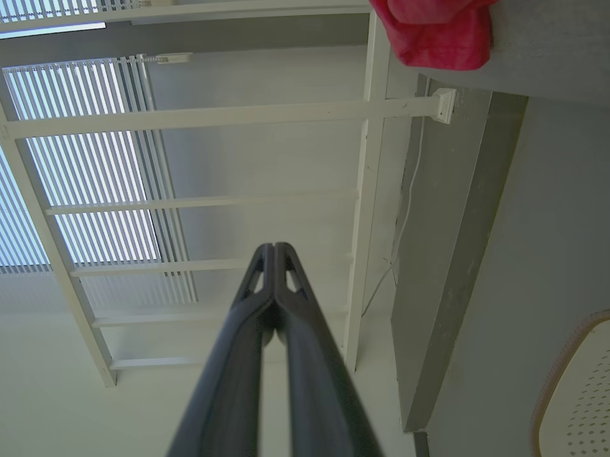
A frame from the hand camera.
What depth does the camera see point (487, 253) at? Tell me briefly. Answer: The camera is 71.8 cm from point (487, 253).
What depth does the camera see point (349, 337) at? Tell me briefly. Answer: The camera is 112.6 cm from point (349, 337).
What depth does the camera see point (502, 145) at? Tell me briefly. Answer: The camera is 64.8 cm from point (502, 145).
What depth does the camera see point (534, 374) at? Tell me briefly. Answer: The camera is 61.9 cm from point (534, 374).
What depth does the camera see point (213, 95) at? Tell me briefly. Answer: The camera is 84.6 cm from point (213, 95).
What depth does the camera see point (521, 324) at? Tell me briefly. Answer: The camera is 64.1 cm from point (521, 324).
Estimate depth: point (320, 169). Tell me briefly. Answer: Its depth is about 100.8 cm.
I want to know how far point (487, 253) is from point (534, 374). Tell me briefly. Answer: Somewhere around 24.1 cm.
